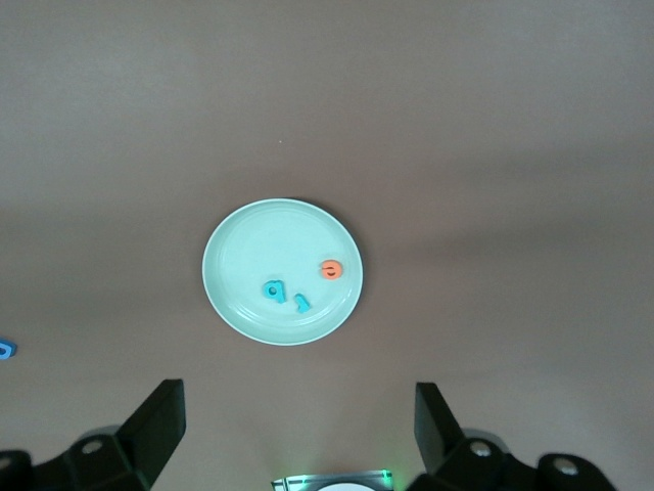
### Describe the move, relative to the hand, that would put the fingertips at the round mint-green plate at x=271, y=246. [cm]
left: 5.9 centimeters; up: 2.2 centimeters; forward: 33.8 centimeters

